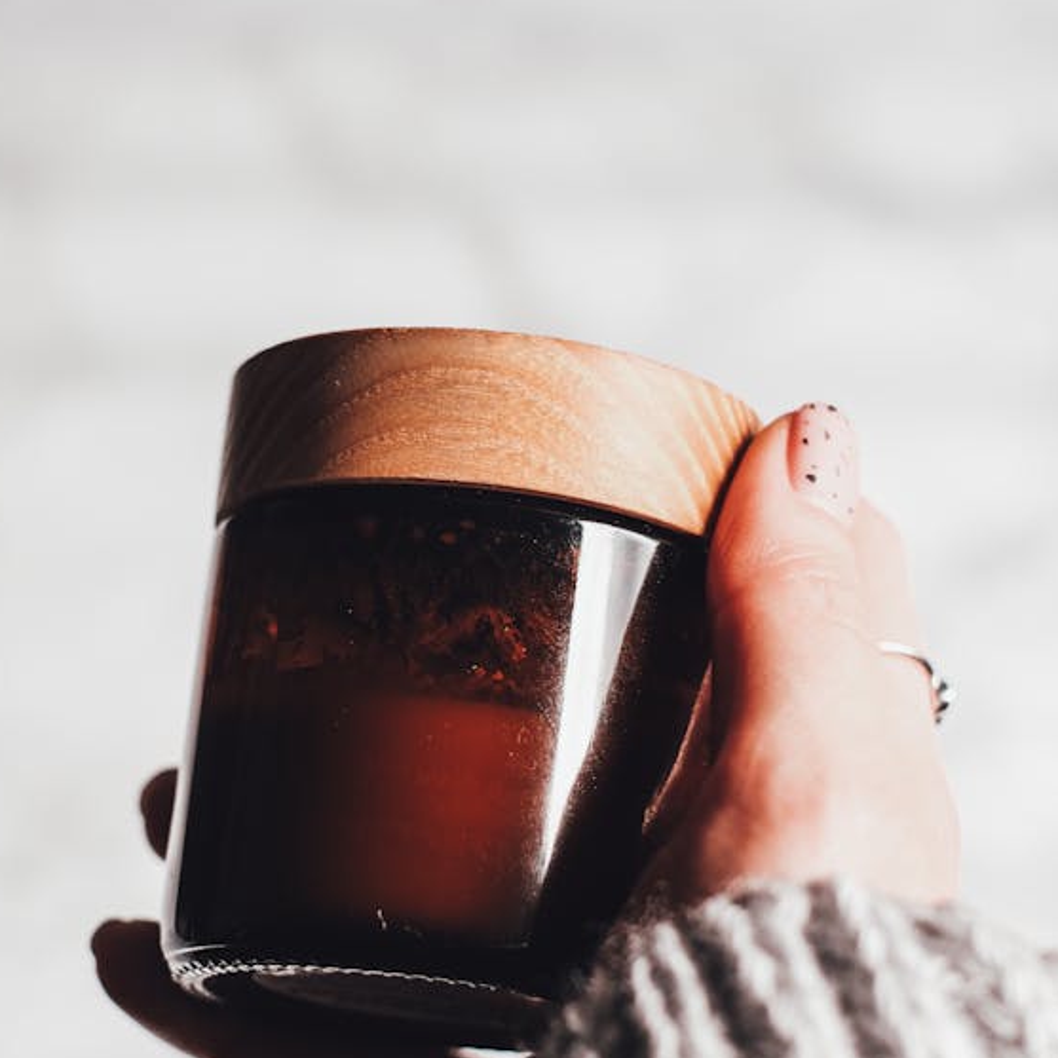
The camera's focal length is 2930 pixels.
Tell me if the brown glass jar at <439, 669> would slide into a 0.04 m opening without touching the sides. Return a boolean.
False
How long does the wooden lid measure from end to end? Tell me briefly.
around 0.068 m
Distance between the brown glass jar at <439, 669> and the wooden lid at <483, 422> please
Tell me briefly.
I get 0.033 m.
